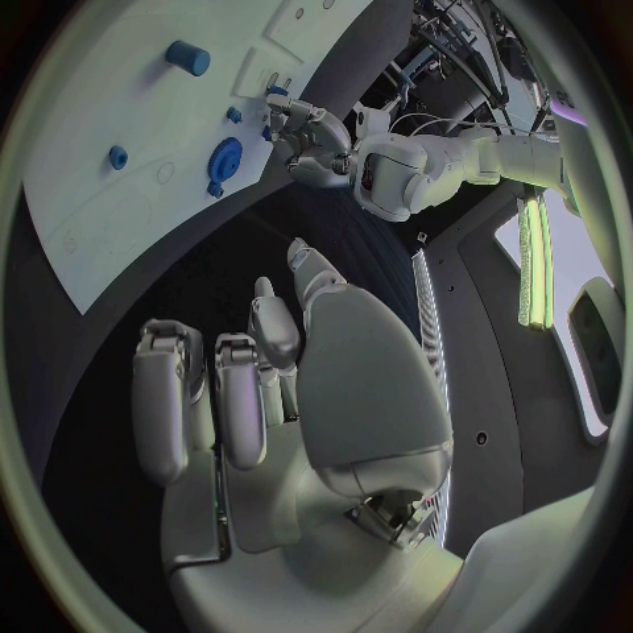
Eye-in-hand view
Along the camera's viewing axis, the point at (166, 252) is 25 cm out.
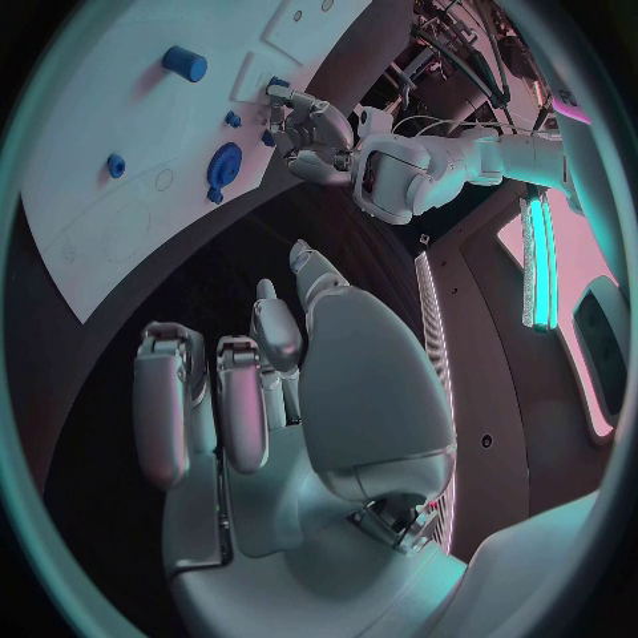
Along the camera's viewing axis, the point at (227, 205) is 34 cm out.
